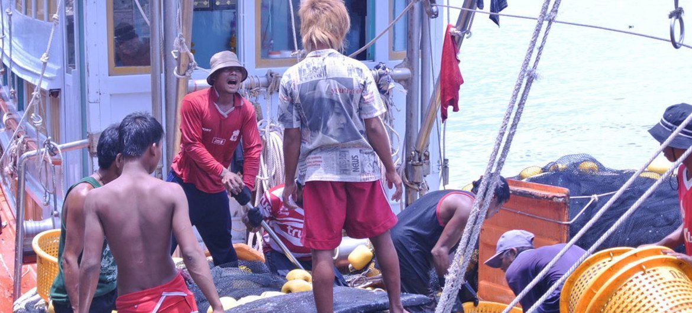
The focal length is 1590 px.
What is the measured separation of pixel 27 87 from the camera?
1761cm

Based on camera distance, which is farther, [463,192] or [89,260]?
[463,192]

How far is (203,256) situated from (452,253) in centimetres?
399

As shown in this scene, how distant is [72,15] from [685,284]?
310 inches

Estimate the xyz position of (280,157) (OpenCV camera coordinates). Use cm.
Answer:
(-52, 1, 1263)

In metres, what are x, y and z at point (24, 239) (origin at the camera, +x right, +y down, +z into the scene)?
(-2.21, 0.57, 10.93)

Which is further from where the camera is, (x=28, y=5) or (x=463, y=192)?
(x=28, y=5)

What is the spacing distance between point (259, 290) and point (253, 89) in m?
3.39

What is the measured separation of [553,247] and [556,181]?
4.04 meters

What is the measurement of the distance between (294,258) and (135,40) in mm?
2593

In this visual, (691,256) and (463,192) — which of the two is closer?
(691,256)

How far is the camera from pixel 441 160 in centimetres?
1247

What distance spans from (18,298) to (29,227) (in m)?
0.93

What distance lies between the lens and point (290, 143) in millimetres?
7227

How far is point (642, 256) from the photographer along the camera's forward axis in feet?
18.9

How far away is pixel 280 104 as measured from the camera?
7.16m

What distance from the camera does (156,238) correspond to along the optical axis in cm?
624

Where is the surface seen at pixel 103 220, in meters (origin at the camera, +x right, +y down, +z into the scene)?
(-0.94, 0.25, 6.13)

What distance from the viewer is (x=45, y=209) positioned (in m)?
15.9

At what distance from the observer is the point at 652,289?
215 inches

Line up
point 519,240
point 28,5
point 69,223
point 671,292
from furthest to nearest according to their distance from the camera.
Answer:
point 28,5
point 519,240
point 69,223
point 671,292

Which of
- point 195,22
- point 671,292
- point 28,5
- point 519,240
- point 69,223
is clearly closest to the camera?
point 671,292

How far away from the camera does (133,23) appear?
1220 cm
